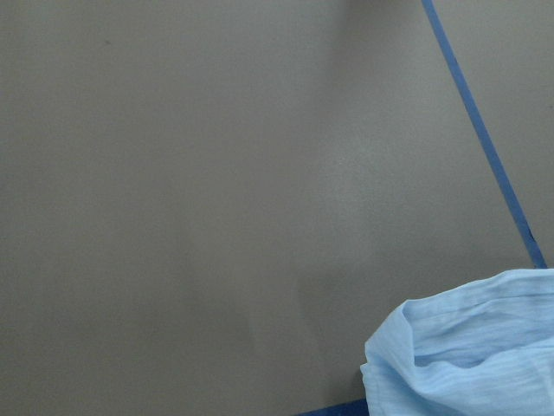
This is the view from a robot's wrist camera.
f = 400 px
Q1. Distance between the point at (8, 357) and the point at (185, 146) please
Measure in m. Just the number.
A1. 0.166

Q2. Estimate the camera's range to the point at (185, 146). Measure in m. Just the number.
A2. 0.285

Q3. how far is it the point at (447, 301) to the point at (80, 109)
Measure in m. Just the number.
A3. 0.283

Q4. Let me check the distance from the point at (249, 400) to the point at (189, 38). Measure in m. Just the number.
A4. 0.266

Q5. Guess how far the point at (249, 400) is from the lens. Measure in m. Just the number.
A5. 0.233

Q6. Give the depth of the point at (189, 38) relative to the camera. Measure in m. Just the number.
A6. 0.319

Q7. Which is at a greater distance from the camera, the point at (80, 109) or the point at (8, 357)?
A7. point at (80, 109)

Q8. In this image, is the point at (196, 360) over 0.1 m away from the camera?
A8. yes

